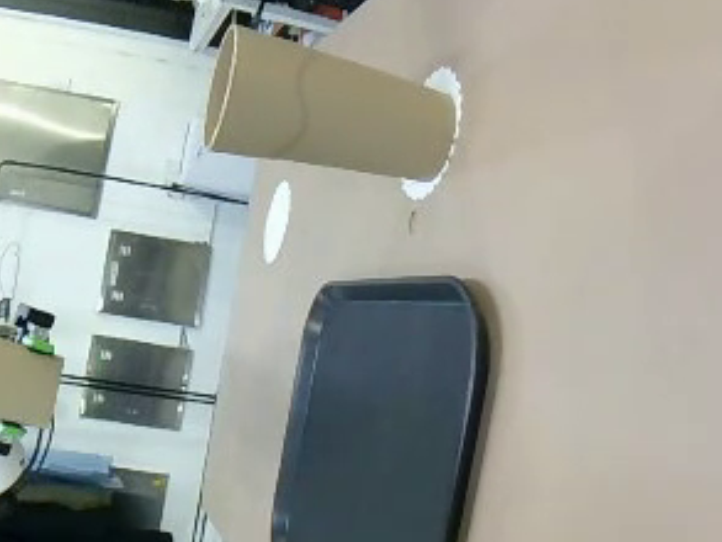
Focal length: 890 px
Prompt: Distance of the point at 235,222 from camera < 75 inches? Yes or no?
Response: No

Prompt: Order the point at 545,432 and the point at 383,457 by distance to the camera: which is closest?
Response: In the comparison between the point at 545,432 and the point at 383,457, the closer to the camera is the point at 545,432.

Prompt: Please tell me the depth of the point at 528,213 as seen from the camera.
Response: From where the picture was taken, the point at 528,213 is about 19.2 inches away.

Prompt: Estimate the camera's range to the point at 151,289.
Response: The image puts the point at 151,289 at a depth of 169.8 inches.

